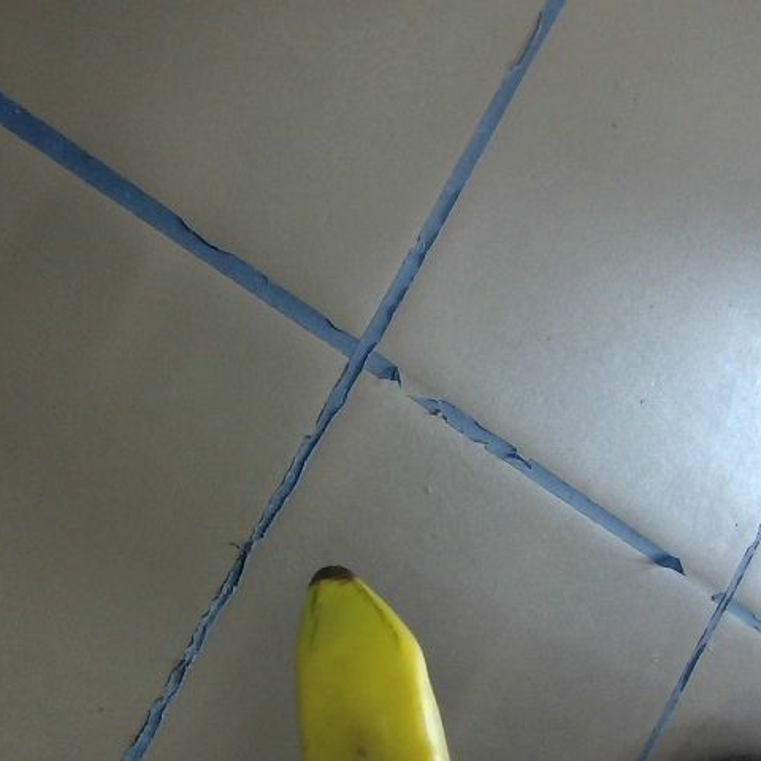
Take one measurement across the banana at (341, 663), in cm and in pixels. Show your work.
Physical span ~ 2.9 cm
Endpoints: (297, 663), (424, 663)
Apparent span = 424 - 297 = 127 px
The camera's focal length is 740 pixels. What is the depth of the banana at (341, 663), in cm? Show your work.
Depth = focal length * physical span / apparent span = 740 * 2.9 / 127 = 16.9 cm
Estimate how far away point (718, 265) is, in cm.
47.3
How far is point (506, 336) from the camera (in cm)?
40.3
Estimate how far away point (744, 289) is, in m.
0.49
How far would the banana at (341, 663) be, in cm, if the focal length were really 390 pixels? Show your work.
Depth = focal length * physical span / apparent span = 390 * 2.9 / 127 = 8.9 cm
